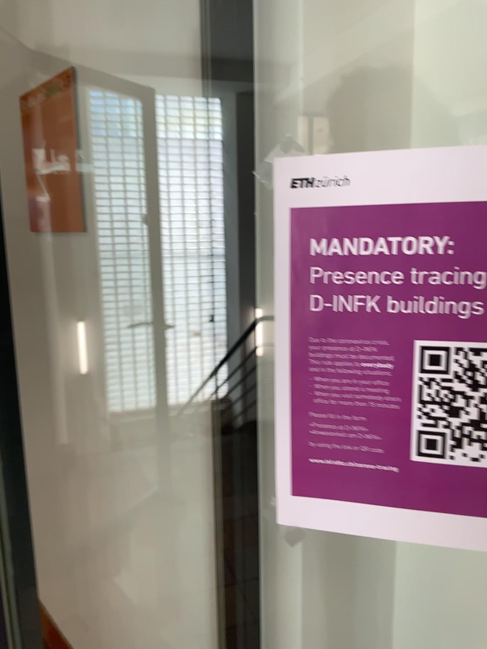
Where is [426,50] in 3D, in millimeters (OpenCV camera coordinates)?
(312, -454, 925)

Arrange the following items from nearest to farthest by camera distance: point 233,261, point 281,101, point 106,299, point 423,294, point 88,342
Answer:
point 423,294 → point 281,101 → point 233,261 → point 106,299 → point 88,342

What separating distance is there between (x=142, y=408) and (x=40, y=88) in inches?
38.1

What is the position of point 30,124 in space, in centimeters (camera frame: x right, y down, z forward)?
(-64, -58, 165)

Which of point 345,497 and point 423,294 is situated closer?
point 423,294

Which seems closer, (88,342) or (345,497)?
(345,497)

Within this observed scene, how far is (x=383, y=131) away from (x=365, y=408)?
66cm

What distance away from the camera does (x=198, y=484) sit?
1.18 meters

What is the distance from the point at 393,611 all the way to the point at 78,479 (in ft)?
3.54

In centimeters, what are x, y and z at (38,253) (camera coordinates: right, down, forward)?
(-68, -21, 181)

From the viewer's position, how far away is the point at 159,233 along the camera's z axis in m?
1.16

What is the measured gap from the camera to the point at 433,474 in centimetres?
41

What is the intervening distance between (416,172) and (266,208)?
1.69 feet

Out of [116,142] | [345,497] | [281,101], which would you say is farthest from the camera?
[116,142]

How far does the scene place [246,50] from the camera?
829 mm

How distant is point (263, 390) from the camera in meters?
0.91

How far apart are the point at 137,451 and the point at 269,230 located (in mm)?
767

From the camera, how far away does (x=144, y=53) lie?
1.13 metres

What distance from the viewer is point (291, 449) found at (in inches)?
17.6

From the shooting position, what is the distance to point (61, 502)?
197cm

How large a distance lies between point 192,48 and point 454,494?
0.89 m

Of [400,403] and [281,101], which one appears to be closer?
[400,403]

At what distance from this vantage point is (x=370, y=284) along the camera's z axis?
0.40m
